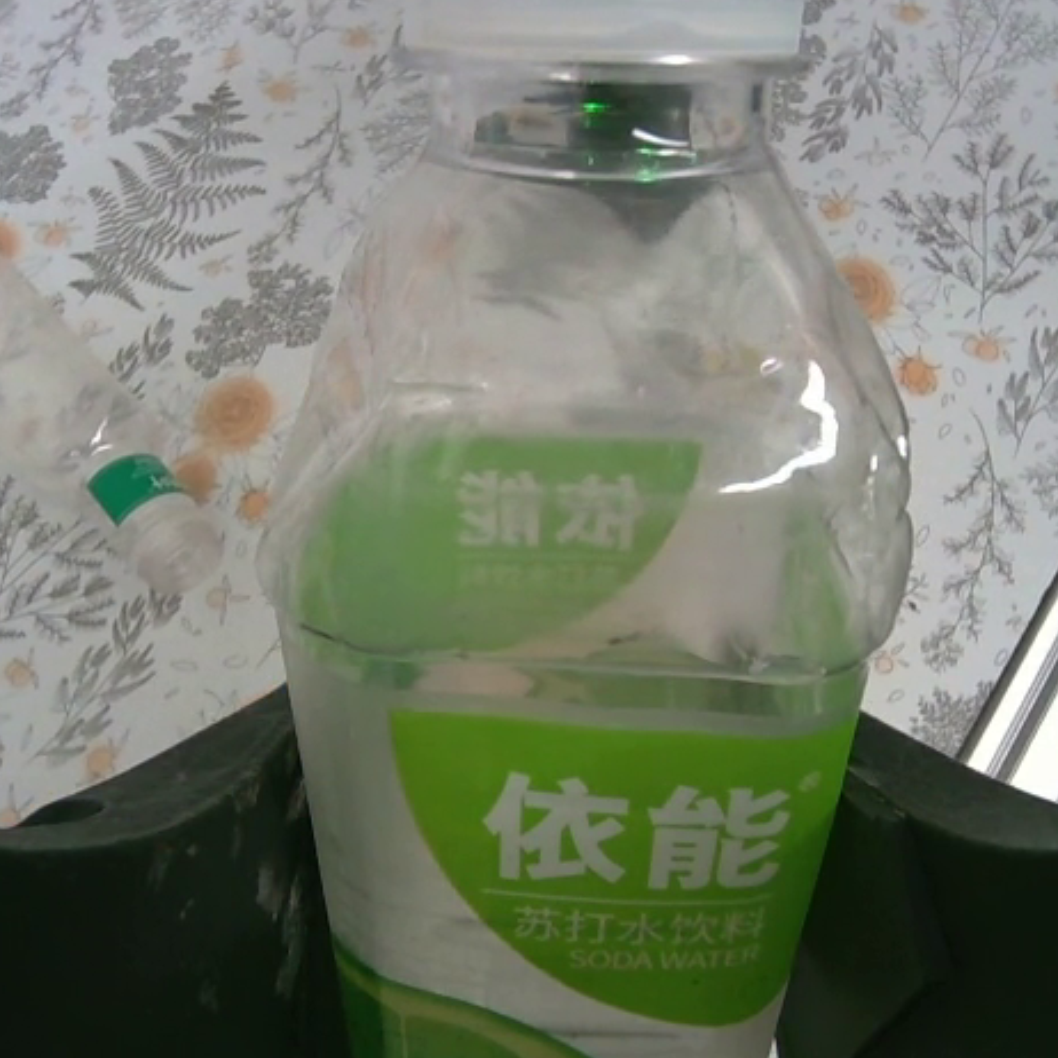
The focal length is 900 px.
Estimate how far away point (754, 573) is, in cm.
7.1
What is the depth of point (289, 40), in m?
0.544
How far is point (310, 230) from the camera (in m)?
0.497
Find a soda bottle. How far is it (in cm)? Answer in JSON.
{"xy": [589, 541], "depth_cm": 7.1}
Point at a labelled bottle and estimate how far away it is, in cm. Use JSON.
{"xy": [74, 436], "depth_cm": 40.4}
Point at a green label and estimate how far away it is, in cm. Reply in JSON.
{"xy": [644, 862], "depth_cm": 7.7}
